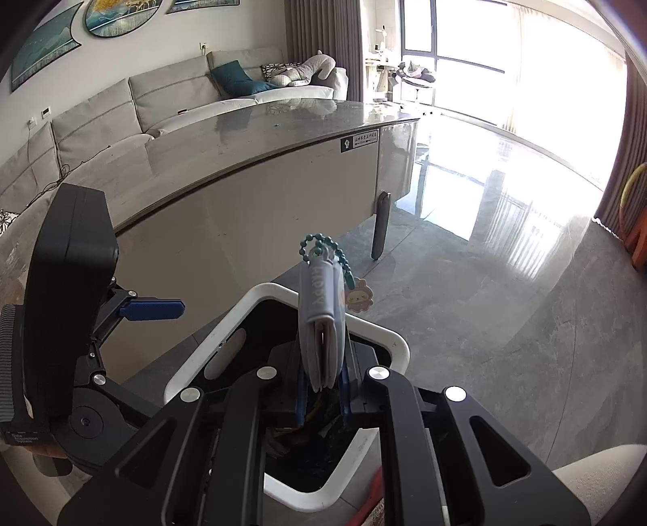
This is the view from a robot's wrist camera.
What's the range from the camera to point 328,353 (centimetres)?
The z-distance from the camera to point 328,353 is 7.5 cm.
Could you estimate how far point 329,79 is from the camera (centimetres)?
Point 329,79 sits 171.2 cm from the camera.
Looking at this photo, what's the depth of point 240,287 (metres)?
From where the picture was taken, point 240,287 is about 0.425 m away.
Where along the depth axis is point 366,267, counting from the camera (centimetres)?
The distance between the lens and point 366,267 is 73.2 cm.
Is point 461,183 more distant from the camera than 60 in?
no
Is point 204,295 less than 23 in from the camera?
yes
